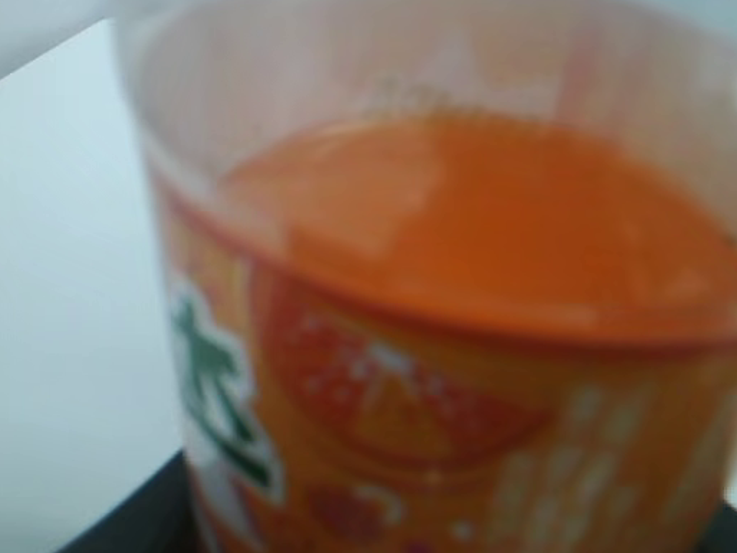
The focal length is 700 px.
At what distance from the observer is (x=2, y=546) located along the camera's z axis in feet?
0.738

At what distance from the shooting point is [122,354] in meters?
0.285

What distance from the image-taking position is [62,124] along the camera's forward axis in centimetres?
41.9

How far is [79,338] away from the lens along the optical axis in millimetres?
292

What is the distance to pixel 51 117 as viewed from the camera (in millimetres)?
426

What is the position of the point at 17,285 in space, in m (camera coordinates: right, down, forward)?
(-0.151, 0.004, 0.315)

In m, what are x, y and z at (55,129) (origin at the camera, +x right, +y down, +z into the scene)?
(-0.179, -0.084, 0.415)

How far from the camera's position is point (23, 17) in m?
0.510

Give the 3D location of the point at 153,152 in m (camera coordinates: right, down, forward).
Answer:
(-0.110, -0.064, 0.368)

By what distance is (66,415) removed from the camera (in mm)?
262

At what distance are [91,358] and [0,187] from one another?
0.466ft

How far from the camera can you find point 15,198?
1.195 feet

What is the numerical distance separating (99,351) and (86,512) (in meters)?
0.071

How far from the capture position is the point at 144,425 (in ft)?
0.849
